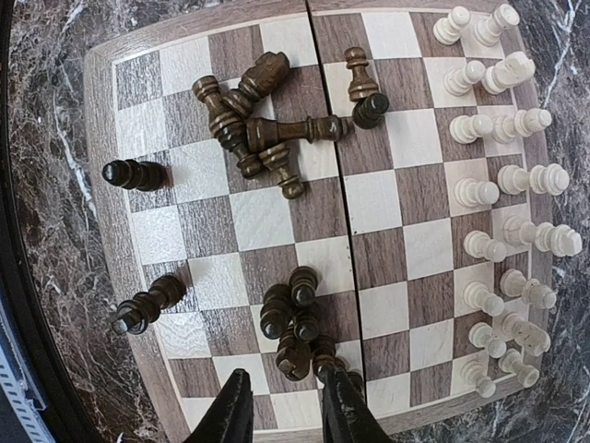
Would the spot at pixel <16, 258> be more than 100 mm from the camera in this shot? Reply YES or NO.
YES

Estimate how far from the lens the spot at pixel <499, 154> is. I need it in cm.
15.5 cm

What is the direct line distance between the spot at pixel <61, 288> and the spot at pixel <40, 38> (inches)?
8.2 in

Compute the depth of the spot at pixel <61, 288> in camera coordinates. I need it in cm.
19.9 cm

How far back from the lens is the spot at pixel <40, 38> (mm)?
177 mm

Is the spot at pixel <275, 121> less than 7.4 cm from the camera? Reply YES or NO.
NO

